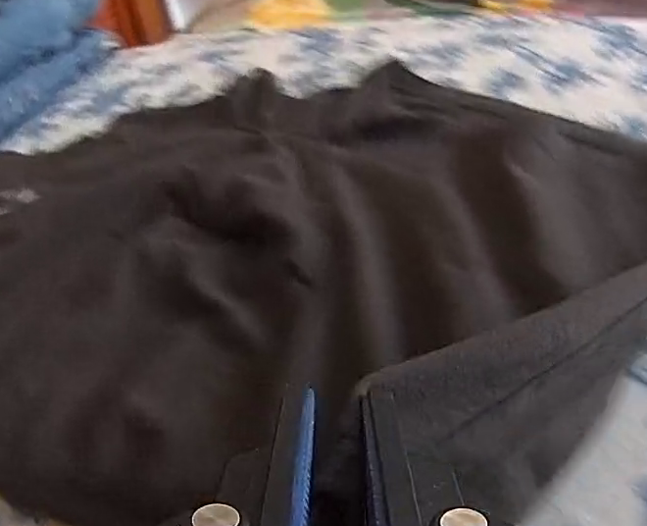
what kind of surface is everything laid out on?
it's on a white cloth with a blue pattern.

how far apart the point at <252, 264> and the point at <55, 418>
I need it in centimetres.
Approximately 9.7 cm.

Where along the depth axis is the point at <252, 264>, counting from the camera? I need it in centimetres.
It's roughly 23.8 cm from the lens.

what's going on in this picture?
a gripper with two jaws is over a dark, wrinkled piece of clothing or fabric spread out on a blue and white patterned cloth.

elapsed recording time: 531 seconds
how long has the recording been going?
it's been going for 531 seconds.

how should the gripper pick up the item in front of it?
pinch the folded edge and lift gently

